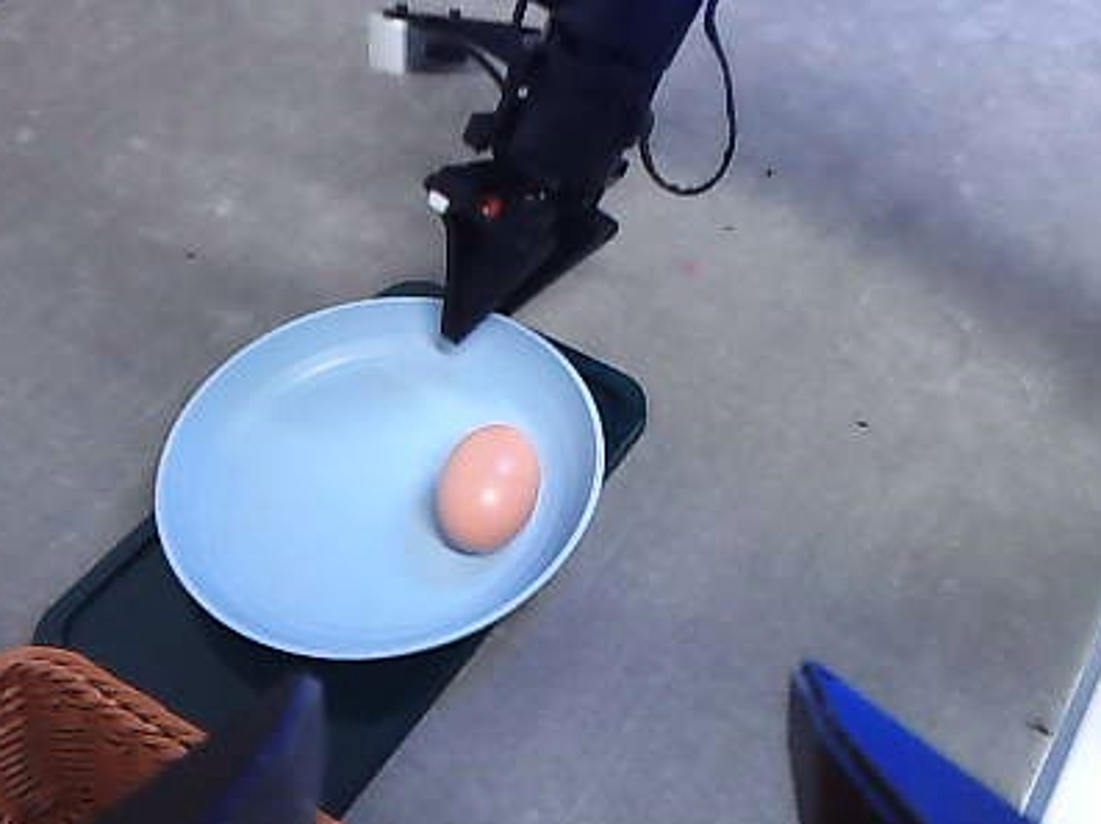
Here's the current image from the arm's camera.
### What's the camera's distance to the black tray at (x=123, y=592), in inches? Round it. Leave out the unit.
22

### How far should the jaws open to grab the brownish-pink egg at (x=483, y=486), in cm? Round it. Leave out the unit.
4

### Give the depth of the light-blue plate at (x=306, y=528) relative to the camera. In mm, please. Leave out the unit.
580

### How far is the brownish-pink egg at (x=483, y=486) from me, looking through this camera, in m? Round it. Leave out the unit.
0.55

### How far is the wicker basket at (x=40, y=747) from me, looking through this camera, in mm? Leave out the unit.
483

